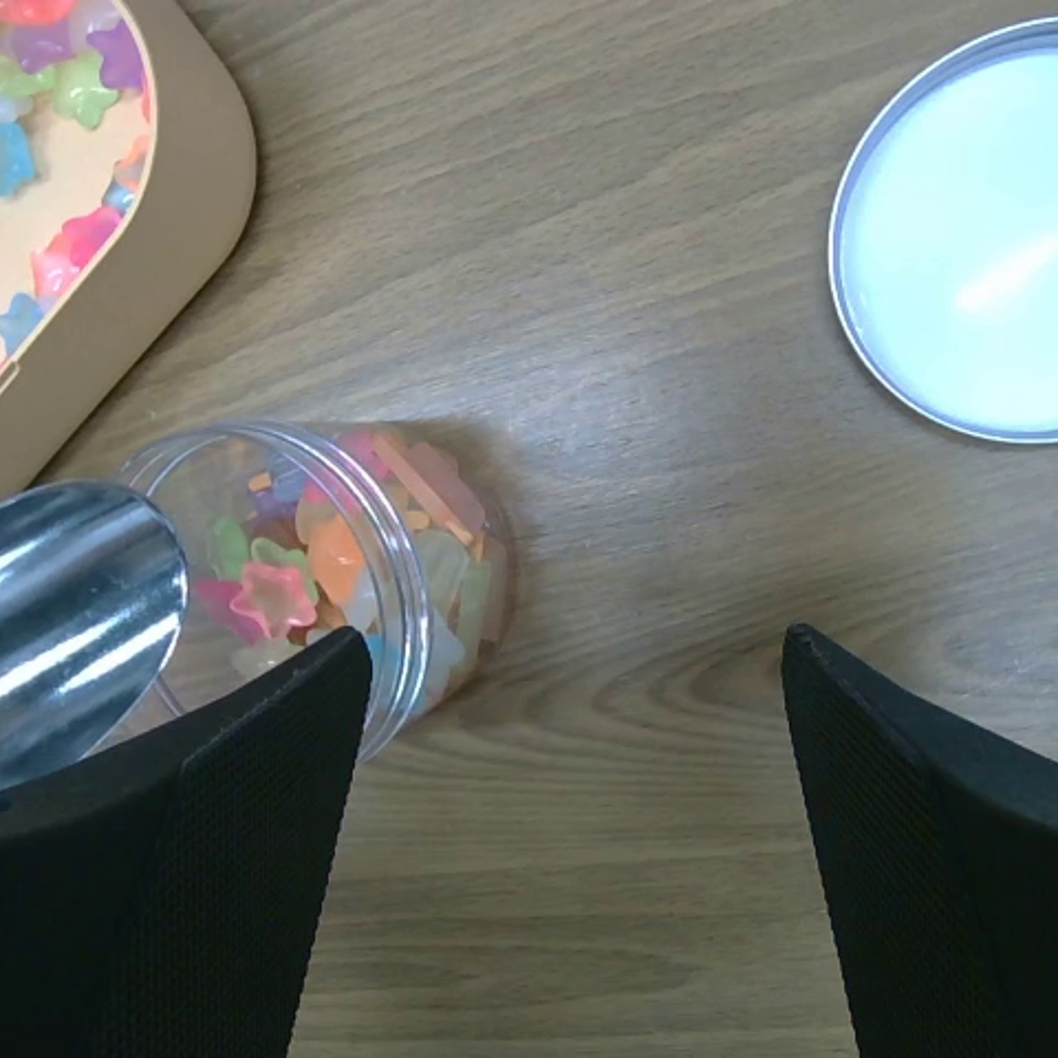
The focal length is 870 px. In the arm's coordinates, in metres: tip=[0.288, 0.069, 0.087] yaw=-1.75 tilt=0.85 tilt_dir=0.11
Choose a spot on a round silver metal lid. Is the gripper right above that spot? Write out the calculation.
Round silver metal lid: pixel (1056, 225)
Going straight down, the gripper lands at: (671, 591)
Gap right in the image: about 0.087 m
Gap up in the image: about 0.082 m
Image right, in the arm's axes = (cos(yaw), sin(yaw)) = (cos(-1.75), sin(-1.75)) = (-0.178, -0.984)
Image up, in the arm's axes = (-sin(yaw), cos(yaw)) = (0.984, -0.178)
Move = gap right * image right + gap up * image up = 0.087 * (-0.178, -0.984) + 0.082 * (0.984, -0.178) = (0.065, -0.100) m
Goal = tip + move = (0.288, 0.069) + (0.065, -0.100) = (0.353, -0.031) m
Length of the move = sqrt(0.065^2 + (-0.100)^2) = 0.119 m
Lined up (within 0.02 m)? 0.119 >= 0.02, so no
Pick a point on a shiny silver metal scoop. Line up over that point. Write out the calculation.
Shiny silver metal scoop: pixel (38, 618)
Going straight down, the gripper lands at: (671, 591)
Gap right in the image: about -0.092 m
Gap up in the image: about 0.006 m (measured in the arm's xy plane; from this camera angle, the point appears below the landing spot)
Image right, in the arm's axes = (cos(yaw), sin(yaw)) = (cos(-1.75), sin(-1.75)) = (-0.178, -0.984)
Image up, in the arm's axes = (-sin(yaw), cos(yaw)) = (0.984, -0.178)
Move = gap right * image right + gap up * image up = -0.092 * (-0.178, -0.984) + 0.006 * (0.984, -0.178) = (0.022, 0.089) m
Goal = tip + move = (0.288, 0.069) + (0.022, 0.089) = (0.310, 0.158) m
Length of the move = sqrt(0.022^2 + 0.089^2) = 0.092 m
Lined up to begin with (within 0.02 m)? 0.092 >= 0.02, so no
